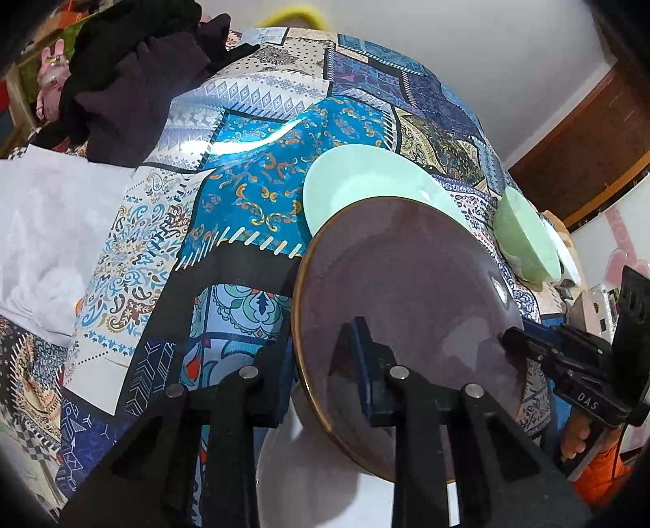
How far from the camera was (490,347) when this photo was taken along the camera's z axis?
0.153 m

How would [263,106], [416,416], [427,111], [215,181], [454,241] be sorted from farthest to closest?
[427,111] → [263,106] → [215,181] → [454,241] → [416,416]

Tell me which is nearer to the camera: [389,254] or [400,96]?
[389,254]

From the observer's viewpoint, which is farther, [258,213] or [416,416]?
[258,213]

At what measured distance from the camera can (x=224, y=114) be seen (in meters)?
0.286

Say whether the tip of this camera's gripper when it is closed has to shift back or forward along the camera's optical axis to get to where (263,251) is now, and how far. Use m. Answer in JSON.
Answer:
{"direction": "forward", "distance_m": 0.023}

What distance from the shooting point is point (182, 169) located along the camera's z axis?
253 mm

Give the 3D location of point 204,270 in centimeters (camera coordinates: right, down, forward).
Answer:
(-7.9, 0.5, 15.0)

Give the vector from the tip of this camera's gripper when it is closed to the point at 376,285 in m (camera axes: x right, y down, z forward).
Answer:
(0.030, -0.021, 0.014)

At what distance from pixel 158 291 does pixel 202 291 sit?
0.179 feet

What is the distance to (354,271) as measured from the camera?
141mm

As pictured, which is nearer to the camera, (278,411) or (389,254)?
(278,411)

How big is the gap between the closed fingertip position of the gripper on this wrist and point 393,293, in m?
0.048

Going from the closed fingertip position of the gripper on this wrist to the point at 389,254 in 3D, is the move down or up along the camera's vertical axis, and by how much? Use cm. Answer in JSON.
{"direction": "up", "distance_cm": 4.0}

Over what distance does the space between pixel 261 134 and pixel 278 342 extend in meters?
0.296

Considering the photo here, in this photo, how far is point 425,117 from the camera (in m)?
0.355

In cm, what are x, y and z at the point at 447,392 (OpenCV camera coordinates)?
(4.1, 4.4, 6.9)

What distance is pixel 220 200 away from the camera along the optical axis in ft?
0.609

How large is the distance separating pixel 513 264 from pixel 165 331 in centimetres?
35.0

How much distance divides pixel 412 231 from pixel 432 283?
0.129ft

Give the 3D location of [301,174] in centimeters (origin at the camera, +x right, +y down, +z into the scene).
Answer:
(-2.1, -7.6, 20.7)

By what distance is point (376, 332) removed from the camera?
133 mm

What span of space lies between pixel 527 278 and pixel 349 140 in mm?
273

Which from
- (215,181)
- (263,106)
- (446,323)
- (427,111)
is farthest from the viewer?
(427,111)

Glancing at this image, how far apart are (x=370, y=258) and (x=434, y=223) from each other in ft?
0.224

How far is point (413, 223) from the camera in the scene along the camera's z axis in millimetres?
170

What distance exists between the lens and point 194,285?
0.158 m
